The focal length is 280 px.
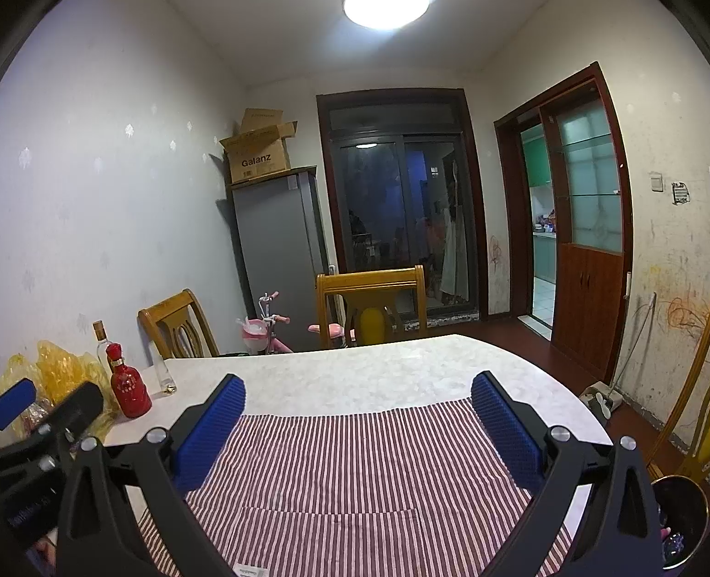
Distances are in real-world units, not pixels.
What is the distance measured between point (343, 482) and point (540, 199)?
3.136 metres

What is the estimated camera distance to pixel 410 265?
2.881 meters

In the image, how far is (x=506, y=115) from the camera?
6.774 ft

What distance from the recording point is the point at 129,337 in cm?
83.3

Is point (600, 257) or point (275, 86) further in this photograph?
point (275, 86)

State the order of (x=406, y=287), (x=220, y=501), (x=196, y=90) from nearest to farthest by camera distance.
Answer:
(x=220, y=501) < (x=406, y=287) < (x=196, y=90)

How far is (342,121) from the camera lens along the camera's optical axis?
2.488 metres

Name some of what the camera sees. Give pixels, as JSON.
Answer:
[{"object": "dark trash bin", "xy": [680, 520]}]

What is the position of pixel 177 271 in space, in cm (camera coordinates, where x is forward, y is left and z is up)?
(123.9, 91.4, 9.2)

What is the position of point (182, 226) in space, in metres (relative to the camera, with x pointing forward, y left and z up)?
(1.307, 0.947, 0.343)

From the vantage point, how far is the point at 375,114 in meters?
2.470

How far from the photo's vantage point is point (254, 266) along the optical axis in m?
1.953

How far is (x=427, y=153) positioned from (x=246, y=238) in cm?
196.7

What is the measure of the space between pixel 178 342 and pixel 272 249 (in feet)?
3.306

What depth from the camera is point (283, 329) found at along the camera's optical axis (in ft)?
6.606

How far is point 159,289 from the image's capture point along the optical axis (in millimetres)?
1077

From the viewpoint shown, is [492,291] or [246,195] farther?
[492,291]

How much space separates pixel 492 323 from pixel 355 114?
2595 millimetres
